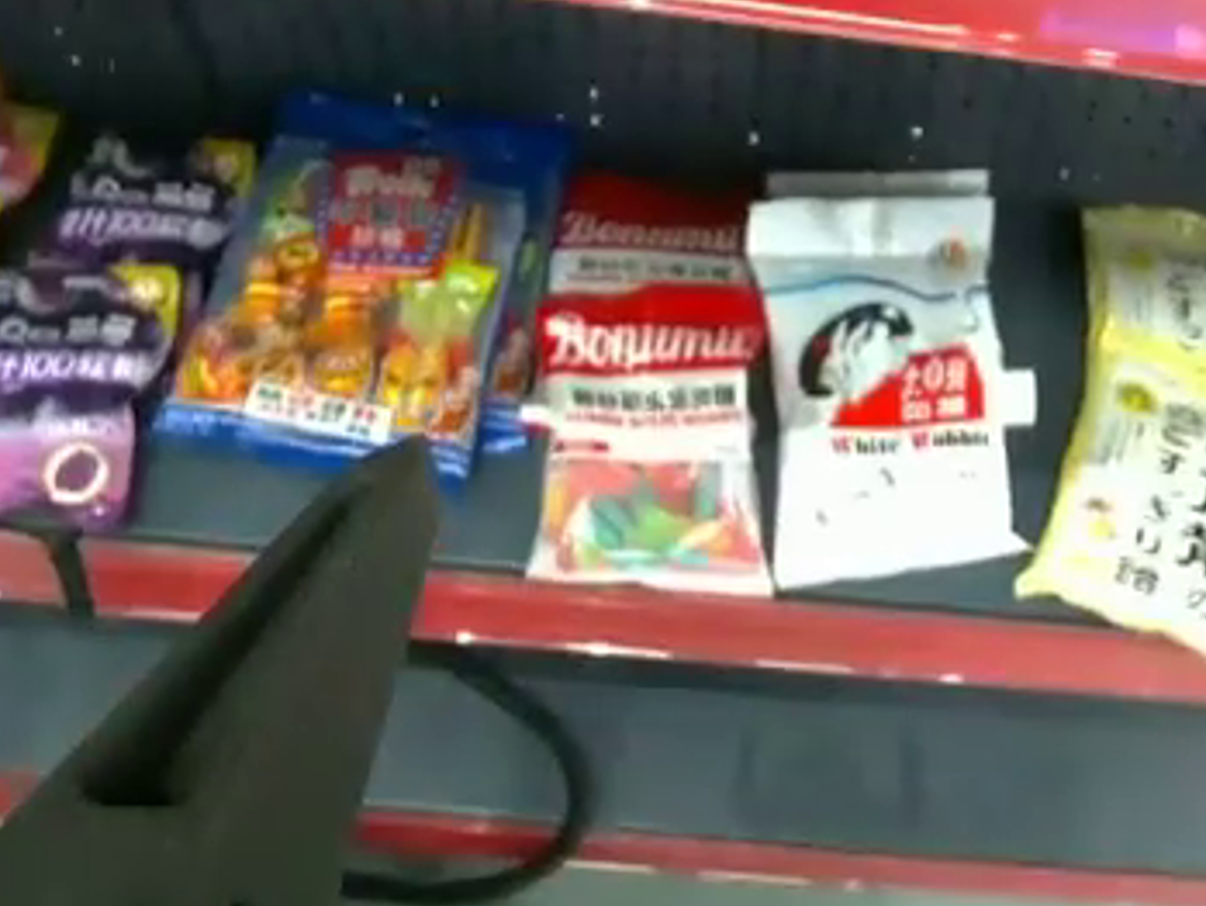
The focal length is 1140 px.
Operator: camera to the red snack bag at (651, 312) distance pls
Roughly is fine. Write numbers in words.
Robot: six hundred twenty-two millimetres
Operator: how wide the red snack bag at (651, 312) is? Roughly is fine. Write numbers in words.
Robot: one hundred eleven millimetres
